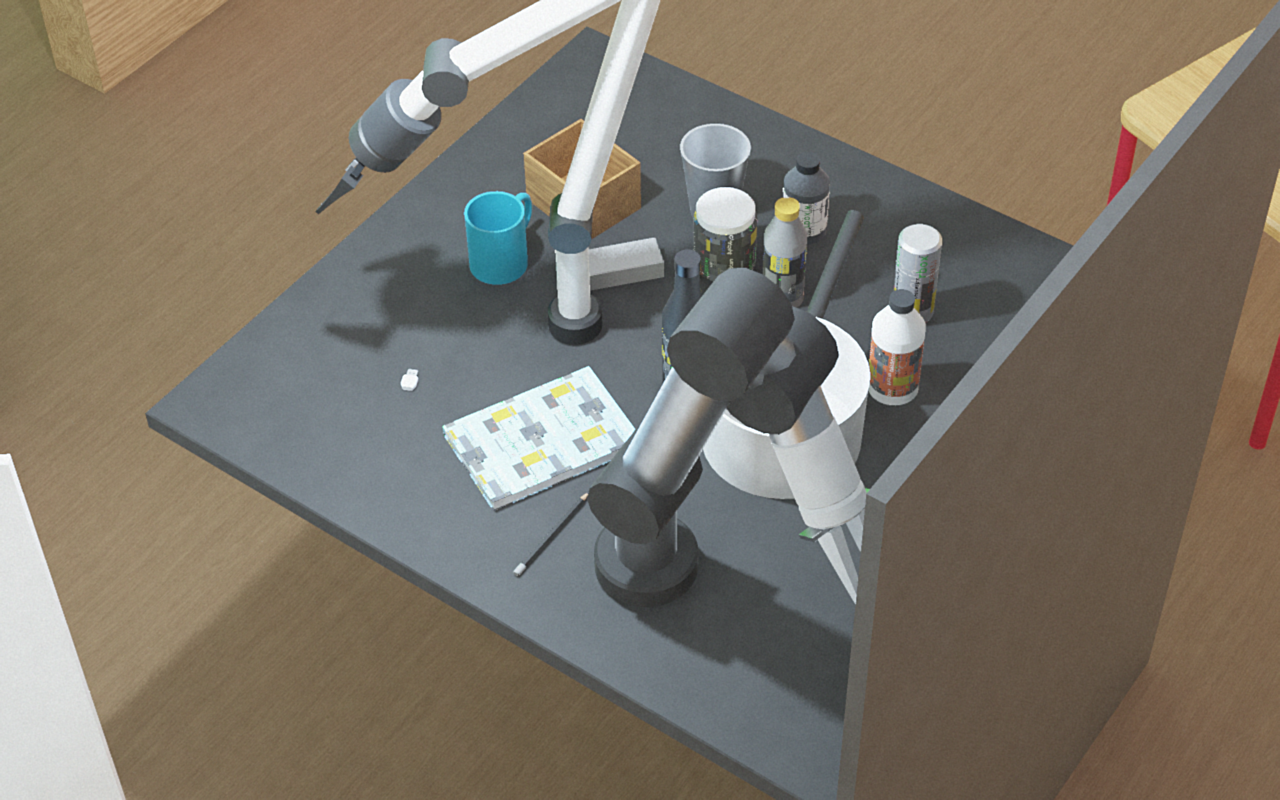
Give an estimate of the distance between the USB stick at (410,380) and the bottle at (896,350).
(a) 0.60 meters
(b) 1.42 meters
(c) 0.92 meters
a
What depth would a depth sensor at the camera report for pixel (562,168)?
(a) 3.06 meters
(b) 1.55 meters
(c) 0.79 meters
a
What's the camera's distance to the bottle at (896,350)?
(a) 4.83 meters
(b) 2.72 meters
b
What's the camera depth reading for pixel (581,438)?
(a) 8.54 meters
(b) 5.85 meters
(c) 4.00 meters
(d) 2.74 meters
d
